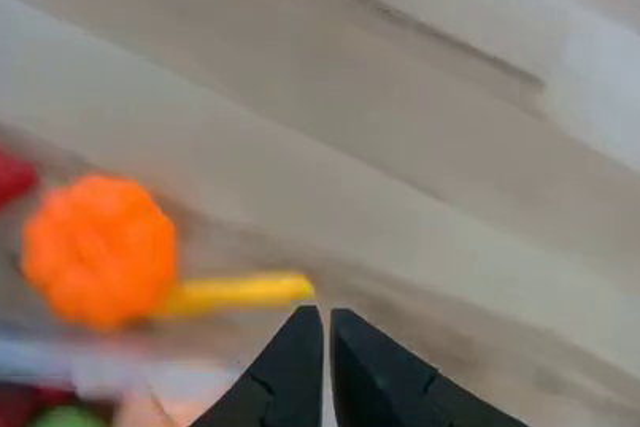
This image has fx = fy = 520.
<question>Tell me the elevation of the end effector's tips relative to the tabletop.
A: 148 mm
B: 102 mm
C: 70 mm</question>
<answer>B</answer>
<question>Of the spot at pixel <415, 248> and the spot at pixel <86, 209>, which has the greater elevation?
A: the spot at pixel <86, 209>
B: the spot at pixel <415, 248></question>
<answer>A</answer>
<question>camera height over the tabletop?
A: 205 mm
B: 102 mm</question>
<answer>A</answer>
